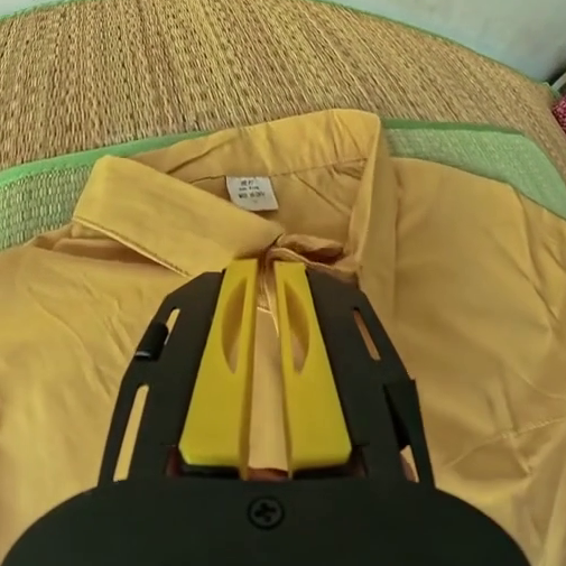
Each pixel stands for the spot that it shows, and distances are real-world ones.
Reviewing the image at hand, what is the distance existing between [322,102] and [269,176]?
13.0 centimetres

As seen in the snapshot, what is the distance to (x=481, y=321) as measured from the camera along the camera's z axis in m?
0.251

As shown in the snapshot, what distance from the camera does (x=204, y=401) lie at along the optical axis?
0.071 meters

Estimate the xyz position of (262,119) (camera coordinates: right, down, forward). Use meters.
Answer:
(-0.016, -0.142, 0.252)

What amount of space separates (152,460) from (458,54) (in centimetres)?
78.6

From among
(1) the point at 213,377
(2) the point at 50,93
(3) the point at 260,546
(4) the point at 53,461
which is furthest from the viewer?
(2) the point at 50,93

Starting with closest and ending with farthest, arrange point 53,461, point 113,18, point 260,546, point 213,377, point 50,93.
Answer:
point 260,546 → point 213,377 → point 53,461 → point 50,93 → point 113,18

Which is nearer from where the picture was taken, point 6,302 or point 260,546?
point 260,546

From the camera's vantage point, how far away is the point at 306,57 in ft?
0.990

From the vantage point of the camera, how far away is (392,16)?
1.436 feet

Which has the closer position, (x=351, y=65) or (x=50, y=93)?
(x=50, y=93)

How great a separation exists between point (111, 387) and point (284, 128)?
214 millimetres

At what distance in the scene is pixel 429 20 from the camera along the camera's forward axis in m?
0.473

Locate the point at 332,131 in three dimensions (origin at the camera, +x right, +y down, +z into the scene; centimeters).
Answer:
(4.0, -12.0, 23.4)

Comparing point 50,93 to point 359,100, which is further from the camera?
point 359,100

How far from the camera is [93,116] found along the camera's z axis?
0.663ft

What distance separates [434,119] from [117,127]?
36.6cm

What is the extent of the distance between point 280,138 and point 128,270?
0.148 m

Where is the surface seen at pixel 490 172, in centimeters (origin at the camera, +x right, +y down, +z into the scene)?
(27.6, -14.4, 35.2)

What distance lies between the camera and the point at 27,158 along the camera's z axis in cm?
17.5

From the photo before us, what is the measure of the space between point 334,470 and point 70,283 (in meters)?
0.165

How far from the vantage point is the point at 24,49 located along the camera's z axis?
194mm

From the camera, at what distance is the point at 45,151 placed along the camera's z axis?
181mm
